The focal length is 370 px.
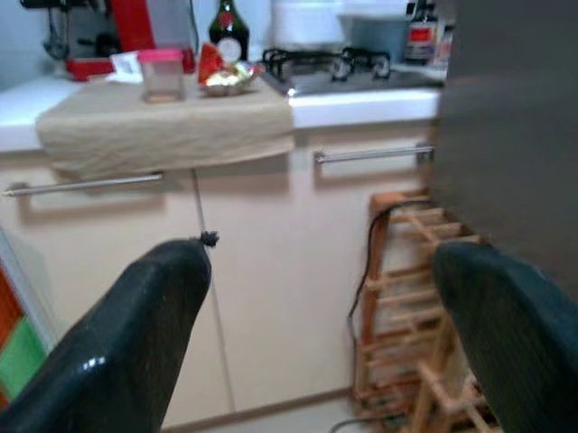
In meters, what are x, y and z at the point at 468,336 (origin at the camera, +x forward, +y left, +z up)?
(0.087, -0.042, -0.029)

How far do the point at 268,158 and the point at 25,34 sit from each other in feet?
2.548

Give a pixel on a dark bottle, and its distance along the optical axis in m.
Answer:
[229,35], 0.881 m

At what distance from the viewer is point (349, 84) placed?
60.4 centimetres

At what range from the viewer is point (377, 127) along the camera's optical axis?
0.585 m

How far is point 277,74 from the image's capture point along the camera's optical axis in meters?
0.720

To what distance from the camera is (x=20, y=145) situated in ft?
1.603

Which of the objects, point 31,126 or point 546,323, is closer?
point 546,323

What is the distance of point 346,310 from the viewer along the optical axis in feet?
2.597

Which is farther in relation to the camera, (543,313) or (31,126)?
(31,126)

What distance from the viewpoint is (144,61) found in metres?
0.524

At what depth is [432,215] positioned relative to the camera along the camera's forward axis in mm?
587

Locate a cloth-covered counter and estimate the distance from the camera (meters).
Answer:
(163, 122), 0.506 meters

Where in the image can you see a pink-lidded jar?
(163, 74)

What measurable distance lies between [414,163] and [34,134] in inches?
22.48

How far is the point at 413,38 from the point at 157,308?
3.174ft

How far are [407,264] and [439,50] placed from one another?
0.521 meters

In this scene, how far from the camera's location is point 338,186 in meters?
0.629

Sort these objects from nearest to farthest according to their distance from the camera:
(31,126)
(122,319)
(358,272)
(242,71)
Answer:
(122,319), (31,126), (242,71), (358,272)

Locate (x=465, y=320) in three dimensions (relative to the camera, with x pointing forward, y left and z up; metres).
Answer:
(0.088, -0.041, -0.025)
